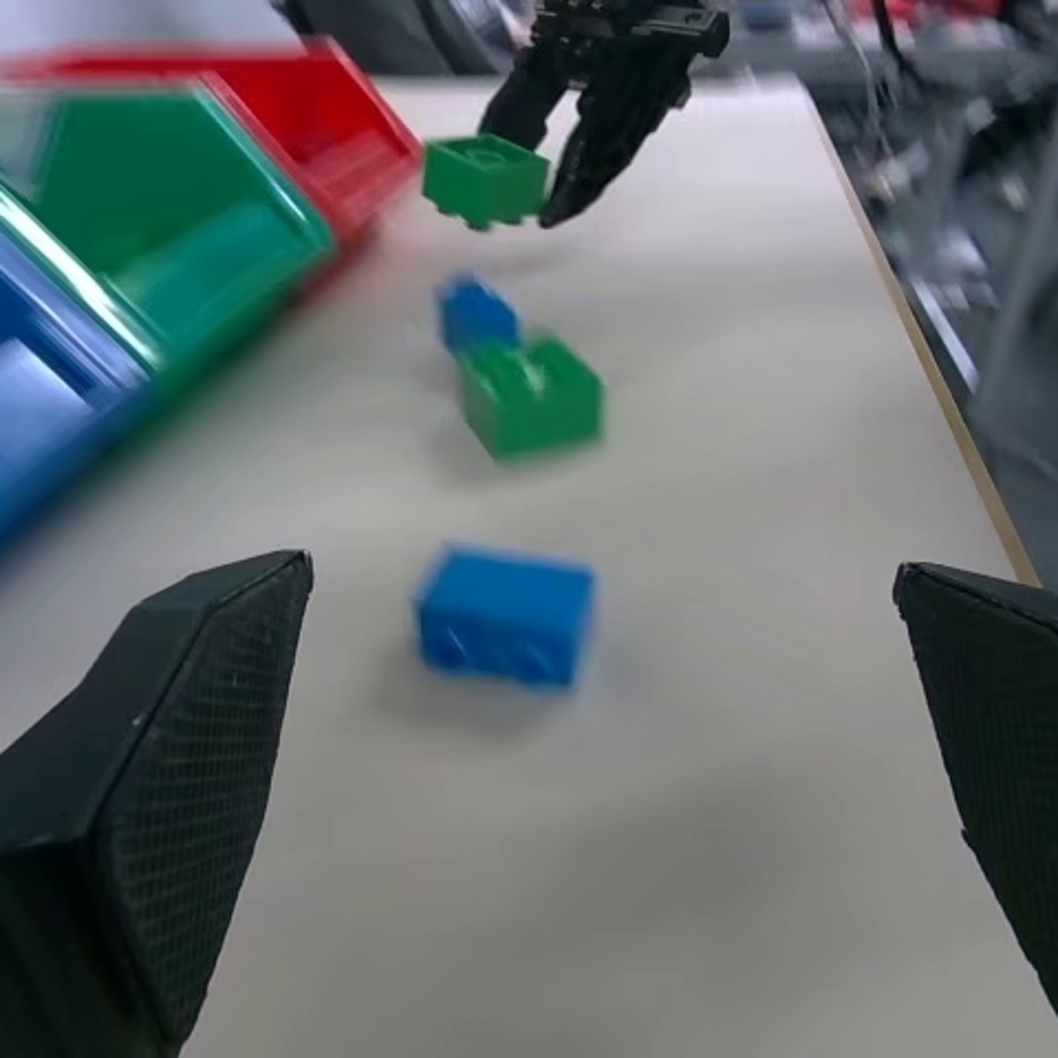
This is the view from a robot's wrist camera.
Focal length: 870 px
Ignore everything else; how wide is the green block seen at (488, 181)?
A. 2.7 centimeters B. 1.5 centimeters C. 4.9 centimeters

C.

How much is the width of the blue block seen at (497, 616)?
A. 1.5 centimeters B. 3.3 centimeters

B.

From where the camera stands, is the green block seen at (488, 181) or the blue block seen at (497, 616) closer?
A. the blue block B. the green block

A.

